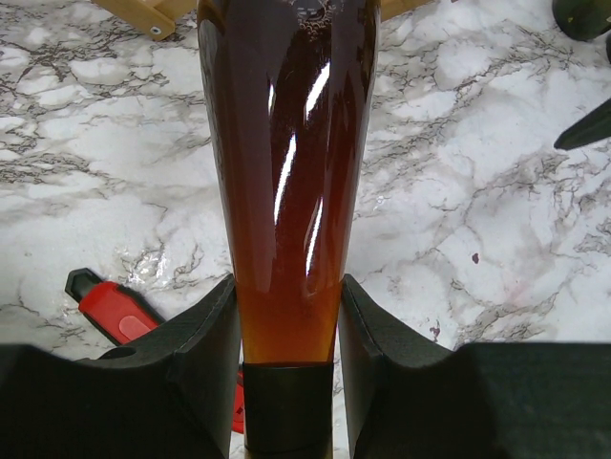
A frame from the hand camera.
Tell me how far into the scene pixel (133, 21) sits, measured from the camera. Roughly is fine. Approximately 28 centimeters
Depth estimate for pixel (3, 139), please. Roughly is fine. Approximately 26 centimeters
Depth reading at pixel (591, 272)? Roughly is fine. Approximately 38 centimeters
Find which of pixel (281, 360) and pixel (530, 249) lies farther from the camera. Pixel (530, 249)
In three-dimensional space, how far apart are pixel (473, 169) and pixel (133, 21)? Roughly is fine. Approximately 32 centimeters
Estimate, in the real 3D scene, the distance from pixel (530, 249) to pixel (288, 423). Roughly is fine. Approximately 33 centimeters
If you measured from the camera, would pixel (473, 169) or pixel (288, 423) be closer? Pixel (288, 423)
